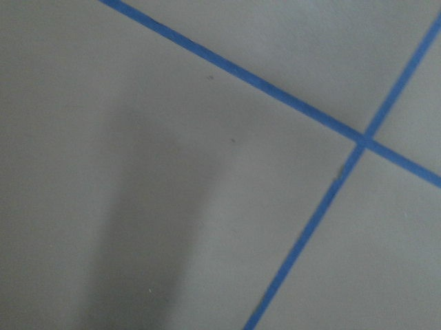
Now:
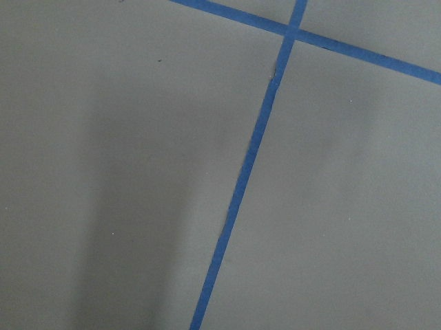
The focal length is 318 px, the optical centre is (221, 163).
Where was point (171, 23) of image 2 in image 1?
[252, 107]
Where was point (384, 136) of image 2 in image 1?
[430, 254]
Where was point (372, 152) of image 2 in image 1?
[415, 267]
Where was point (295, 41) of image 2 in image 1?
[366, 150]
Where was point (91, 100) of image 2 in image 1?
[161, 162]
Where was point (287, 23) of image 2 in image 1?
[362, 132]
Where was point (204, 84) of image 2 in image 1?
[271, 170]
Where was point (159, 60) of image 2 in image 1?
[233, 139]
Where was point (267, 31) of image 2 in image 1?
[341, 134]
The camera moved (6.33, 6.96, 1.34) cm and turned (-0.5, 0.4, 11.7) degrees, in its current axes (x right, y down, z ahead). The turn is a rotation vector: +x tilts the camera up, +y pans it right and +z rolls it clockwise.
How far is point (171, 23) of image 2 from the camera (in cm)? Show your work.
Same point in image 1: (252, 107)
Lens distortion: small
With the camera's turn undone = (252, 107) rotated by (0.5, -0.4, -11.7) degrees = (238, 99)
Parallax in y = 99 - 23 = 76 px
Pixels from centre = 99 - 163 = -64 px
Depth = (focal length · move down - pixels from centre · move ahead) / parallax = (318 · 6.96 - (-64) · 1.34) / 76 = (2213.28 - (-85.76)) / 76 = 2299.04 / 76 = 30.3 cm
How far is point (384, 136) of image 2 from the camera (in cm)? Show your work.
Same point in image 1: (430, 254)
Lens distortion: small
With the camera's turn undone = (430, 254) rotated by (0.5, -0.4, -11.7) degrees = (440, 207)
Parallax in y = 207 - 136 = 71 px
Pixels from centre = 207 - 163 = 44 px
Depth = (focal length · move down - pixels from centre · move ahead) / parallax = (318 · 6.96 - 44 · 1.34) / 71 = (2213.28 - 58.96) / 71 = 2154.32 / 71 = 30.3 cm
